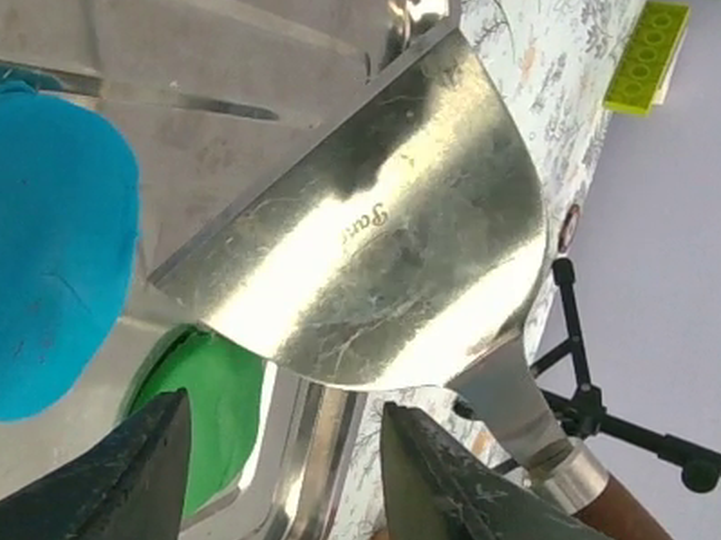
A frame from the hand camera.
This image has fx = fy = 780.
### Would the surface at x=74, y=204 be farther from the viewpoint than the surface at x=647, y=522? Return JSON.
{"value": false}

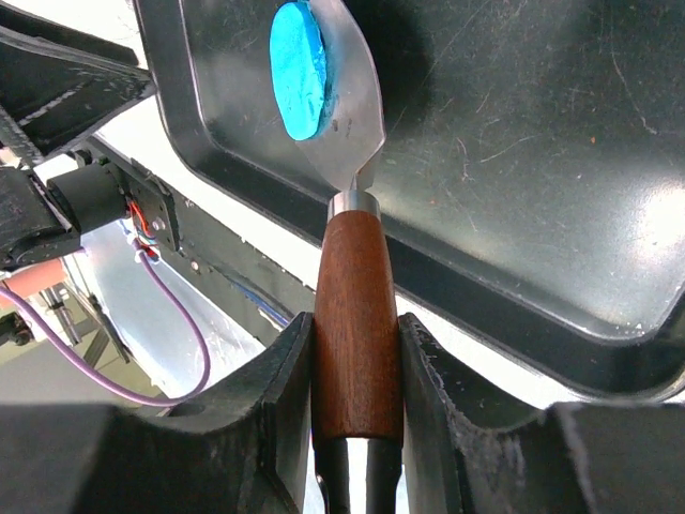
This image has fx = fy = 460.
### Would the surface at x=174, y=178 be farther from the viewpoint than the surface at x=362, y=130? Return JSON.
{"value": true}

